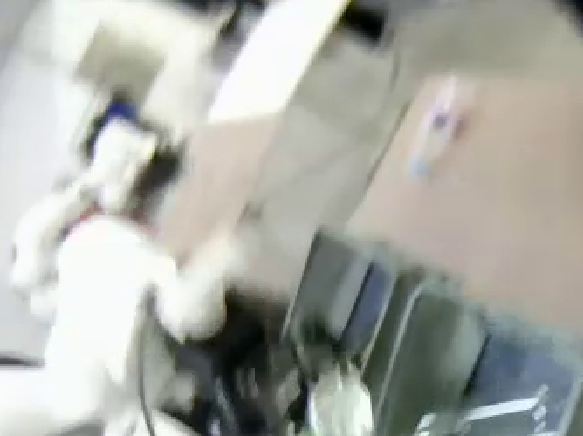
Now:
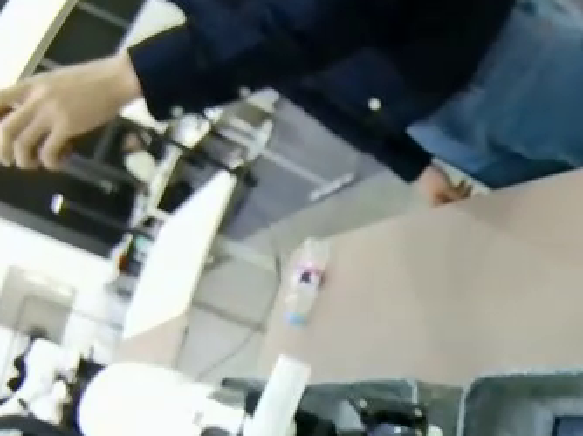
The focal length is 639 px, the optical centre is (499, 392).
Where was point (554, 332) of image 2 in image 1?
out of view
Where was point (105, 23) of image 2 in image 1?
out of view
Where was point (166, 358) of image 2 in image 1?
[253, 156]
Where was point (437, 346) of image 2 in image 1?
out of view
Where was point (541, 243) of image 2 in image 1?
out of view
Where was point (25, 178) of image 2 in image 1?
out of view
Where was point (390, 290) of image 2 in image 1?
[547, 177]
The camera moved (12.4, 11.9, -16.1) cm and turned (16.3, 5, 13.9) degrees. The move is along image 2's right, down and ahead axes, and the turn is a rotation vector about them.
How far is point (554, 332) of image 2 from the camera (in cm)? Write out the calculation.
Same point in image 1: out of view, so can't triangulate
Depth ≈ 71.5 cm
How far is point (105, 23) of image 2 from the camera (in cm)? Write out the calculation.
Same point in image 1: out of view, so can't triangulate
Depth ≈ 372.4 cm
